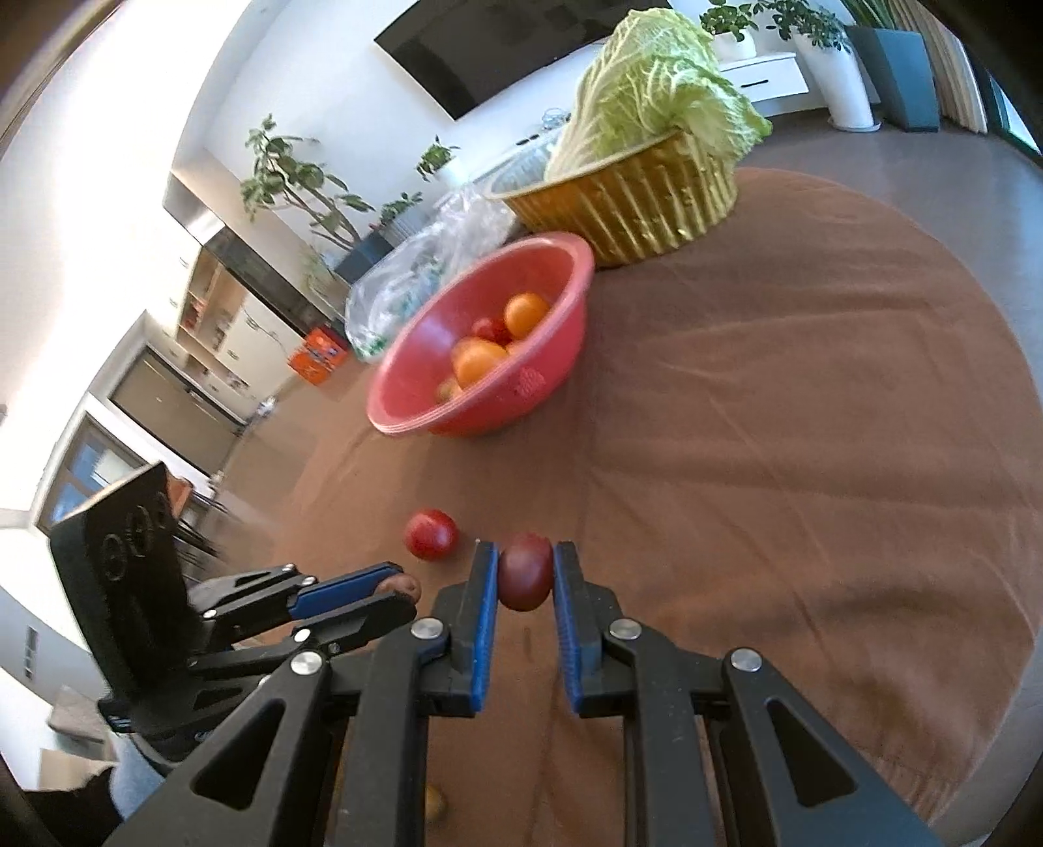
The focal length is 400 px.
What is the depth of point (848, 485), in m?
0.12
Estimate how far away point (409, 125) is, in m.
1.66
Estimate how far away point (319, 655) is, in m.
0.07
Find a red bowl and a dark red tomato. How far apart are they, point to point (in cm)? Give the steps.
Red bowl: pixel (555, 365), depth ≈ 23.2 cm
Dark red tomato: pixel (525, 572), depth ≈ 11.4 cm
Gap across the image ≈ 8.8 cm
Depth gap = 23.2 - 11.4 = 11.8 cm
Distance = √(gap across the image² + depth gap²) = √(8.8² + 11.8²) = 14.7 cm
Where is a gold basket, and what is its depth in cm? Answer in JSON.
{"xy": [639, 202], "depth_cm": 24.1}
